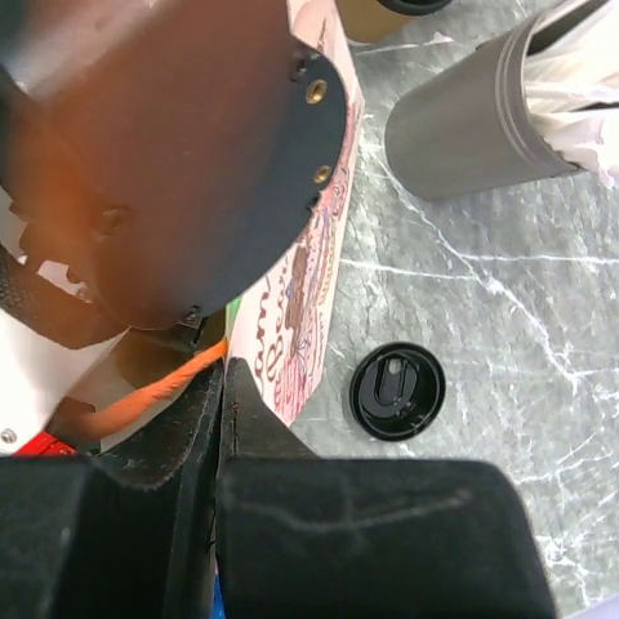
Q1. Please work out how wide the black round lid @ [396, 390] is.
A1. It measures about 3.4 in.

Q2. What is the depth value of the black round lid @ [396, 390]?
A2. It's 18.1 in away.

